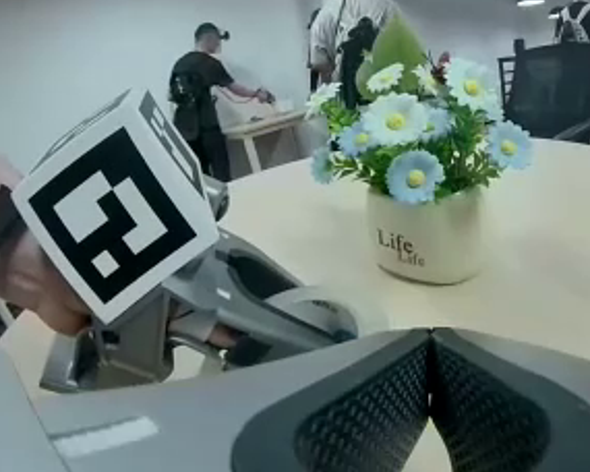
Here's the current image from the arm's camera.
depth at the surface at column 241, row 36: 299cm
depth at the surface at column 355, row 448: 8cm
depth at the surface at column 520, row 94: 108cm
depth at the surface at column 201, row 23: 280cm
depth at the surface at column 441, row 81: 20cm
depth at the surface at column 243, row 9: 290cm
